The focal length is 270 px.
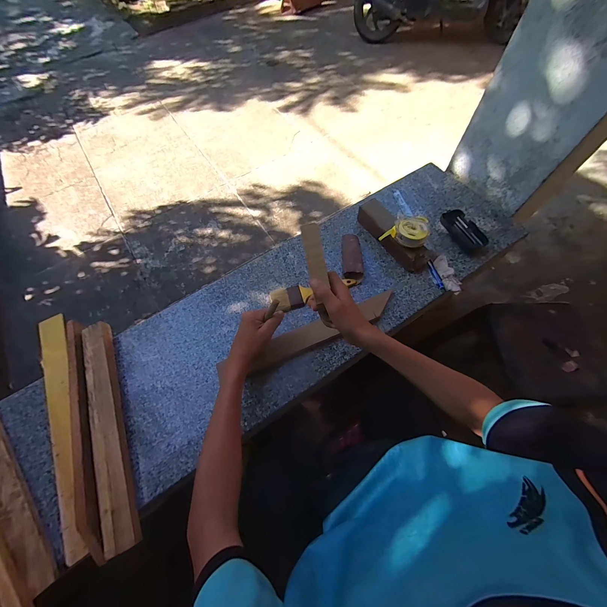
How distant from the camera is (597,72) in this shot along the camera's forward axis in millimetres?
409

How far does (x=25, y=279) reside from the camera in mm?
1557

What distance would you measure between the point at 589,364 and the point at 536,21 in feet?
2.379

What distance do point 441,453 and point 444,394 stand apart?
0.237 feet

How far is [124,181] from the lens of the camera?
6.318 feet

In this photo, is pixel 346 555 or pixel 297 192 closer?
pixel 346 555

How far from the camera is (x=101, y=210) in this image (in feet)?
5.914

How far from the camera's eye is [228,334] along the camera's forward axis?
52.2 centimetres

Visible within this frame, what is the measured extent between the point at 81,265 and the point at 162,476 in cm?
171.7

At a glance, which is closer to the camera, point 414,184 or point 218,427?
point 218,427

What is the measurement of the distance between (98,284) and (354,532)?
1.811 meters

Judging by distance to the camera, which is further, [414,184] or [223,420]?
[414,184]

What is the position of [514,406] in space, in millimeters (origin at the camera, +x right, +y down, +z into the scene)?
(250, 123, 315)

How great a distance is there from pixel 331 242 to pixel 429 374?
14.09 inches

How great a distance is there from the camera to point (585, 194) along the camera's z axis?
4.849ft

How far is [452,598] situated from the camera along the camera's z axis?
7.13 inches

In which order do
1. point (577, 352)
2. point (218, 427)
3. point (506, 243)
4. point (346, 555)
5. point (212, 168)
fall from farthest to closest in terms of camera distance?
1. point (212, 168)
2. point (577, 352)
3. point (506, 243)
4. point (218, 427)
5. point (346, 555)

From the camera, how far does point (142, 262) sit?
63.72 inches

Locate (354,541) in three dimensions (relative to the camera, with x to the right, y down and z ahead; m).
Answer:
(0.056, 0.264, 0.295)

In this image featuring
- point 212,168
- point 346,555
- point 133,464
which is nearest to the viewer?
point 346,555

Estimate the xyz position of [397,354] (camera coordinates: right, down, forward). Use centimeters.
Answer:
(13.2, 7.1, 37.2)

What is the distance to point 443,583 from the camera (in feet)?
0.634

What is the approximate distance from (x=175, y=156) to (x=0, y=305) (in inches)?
56.95
